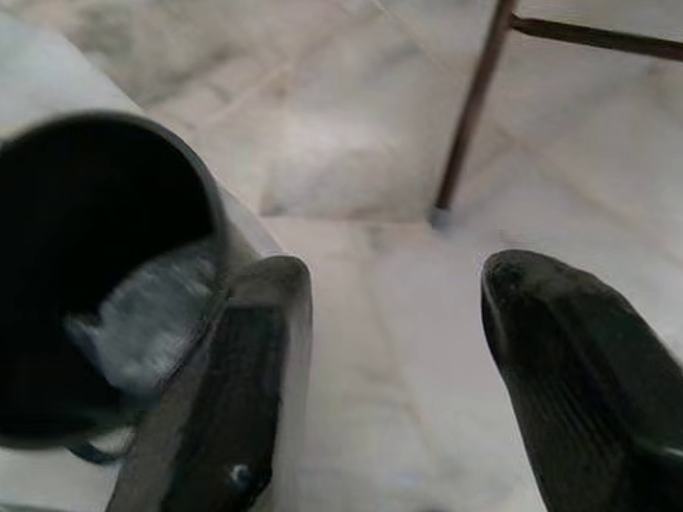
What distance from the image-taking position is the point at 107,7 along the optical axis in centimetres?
93.1

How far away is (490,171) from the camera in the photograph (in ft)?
2.52

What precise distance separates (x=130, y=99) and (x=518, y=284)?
0.92 m

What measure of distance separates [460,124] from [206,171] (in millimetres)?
334

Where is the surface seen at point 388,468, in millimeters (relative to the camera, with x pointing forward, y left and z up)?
(681, -55, -253)

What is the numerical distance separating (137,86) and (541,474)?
0.93 metres

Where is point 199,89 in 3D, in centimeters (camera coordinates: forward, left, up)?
(86.9, 22.0, 25.7)

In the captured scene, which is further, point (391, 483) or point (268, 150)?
point (268, 150)

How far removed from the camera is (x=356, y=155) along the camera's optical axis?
0.80m

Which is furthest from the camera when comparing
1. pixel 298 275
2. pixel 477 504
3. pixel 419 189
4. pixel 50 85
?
pixel 50 85

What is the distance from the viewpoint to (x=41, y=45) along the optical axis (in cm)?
93.9

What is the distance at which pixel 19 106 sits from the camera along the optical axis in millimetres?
921

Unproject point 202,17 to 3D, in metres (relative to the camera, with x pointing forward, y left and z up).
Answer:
(0.896, 0.223, 0.380)

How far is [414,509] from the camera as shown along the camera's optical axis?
0.66 metres

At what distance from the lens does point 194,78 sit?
2.872 ft

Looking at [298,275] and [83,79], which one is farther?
[83,79]

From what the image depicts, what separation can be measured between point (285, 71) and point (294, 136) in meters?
0.11

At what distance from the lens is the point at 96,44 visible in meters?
0.92

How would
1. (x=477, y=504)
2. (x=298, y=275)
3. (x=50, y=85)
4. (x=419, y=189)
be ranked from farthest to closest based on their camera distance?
1. (x=50, y=85)
2. (x=419, y=189)
3. (x=477, y=504)
4. (x=298, y=275)

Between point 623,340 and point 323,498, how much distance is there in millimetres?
685

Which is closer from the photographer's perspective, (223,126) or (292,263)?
(292,263)

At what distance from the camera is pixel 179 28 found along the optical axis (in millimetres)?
899

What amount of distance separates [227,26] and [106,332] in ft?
1.69
